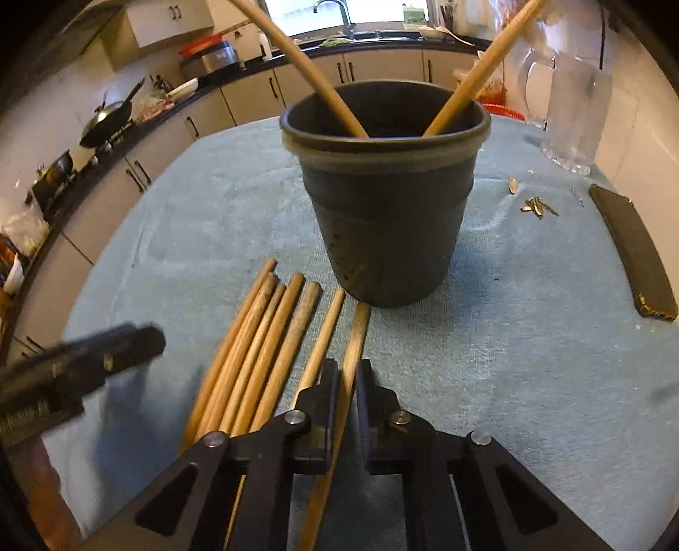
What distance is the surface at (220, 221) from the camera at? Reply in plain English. The camera sees the surface at (220, 221) at a depth of 216 mm.
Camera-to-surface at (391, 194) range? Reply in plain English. The distance from the camera to the surface at (391, 194) is 78 mm.
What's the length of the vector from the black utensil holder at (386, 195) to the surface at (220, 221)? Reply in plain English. The distance from the black utensil holder at (386, 195) to the surface at (220, 221) is 192 mm.
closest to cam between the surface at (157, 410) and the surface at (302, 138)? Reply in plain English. Comparing the surface at (157, 410) with the surface at (302, 138), the nearer to the camera is the surface at (302, 138).
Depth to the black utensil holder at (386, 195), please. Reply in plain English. Relative to the camera, the black utensil holder at (386, 195) sits at a depth of 79 mm.
